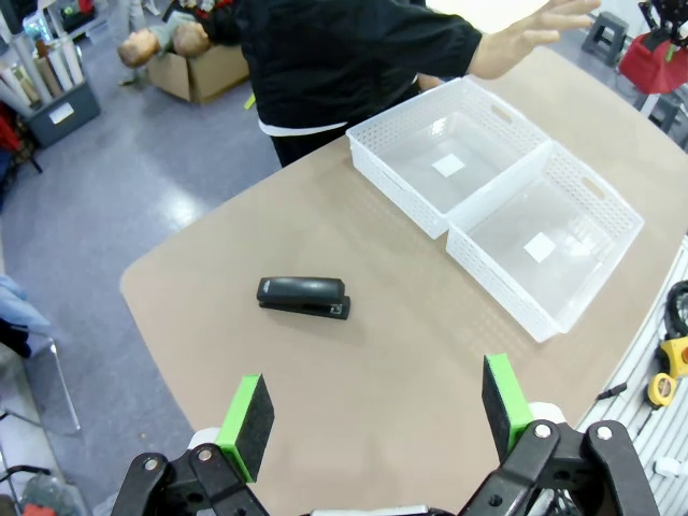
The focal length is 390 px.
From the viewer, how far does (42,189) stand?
75.26 inches

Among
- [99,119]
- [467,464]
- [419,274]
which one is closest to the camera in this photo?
[467,464]

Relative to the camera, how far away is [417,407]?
452 mm

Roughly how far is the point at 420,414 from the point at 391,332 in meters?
0.113

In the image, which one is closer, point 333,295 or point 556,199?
point 333,295

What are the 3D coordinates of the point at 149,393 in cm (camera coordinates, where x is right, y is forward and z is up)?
(-76.0, 133.5, -50.3)

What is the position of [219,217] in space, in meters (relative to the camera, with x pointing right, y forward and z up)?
(-0.198, 0.594, 0.075)

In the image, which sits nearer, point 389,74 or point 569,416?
point 569,416

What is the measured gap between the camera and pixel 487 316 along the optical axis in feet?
1.675

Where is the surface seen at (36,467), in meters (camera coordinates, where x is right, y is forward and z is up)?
(-1.284, 1.085, -0.840)

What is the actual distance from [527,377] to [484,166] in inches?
14.62

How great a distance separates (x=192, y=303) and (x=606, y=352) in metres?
0.608

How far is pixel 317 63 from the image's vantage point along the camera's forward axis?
62.1 cm

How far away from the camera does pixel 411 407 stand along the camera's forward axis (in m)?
0.453

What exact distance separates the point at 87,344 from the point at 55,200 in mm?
1041

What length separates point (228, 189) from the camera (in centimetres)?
182.0

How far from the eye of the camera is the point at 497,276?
47.7cm

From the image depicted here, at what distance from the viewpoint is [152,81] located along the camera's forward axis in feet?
7.808

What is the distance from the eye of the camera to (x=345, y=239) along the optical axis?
1.878 feet

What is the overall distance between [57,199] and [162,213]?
2.740 feet

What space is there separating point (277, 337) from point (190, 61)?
1.992 m

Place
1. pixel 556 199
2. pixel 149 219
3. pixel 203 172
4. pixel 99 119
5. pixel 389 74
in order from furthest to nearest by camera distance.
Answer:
pixel 99 119
pixel 203 172
pixel 149 219
pixel 389 74
pixel 556 199

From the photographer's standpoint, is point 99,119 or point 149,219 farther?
point 99,119
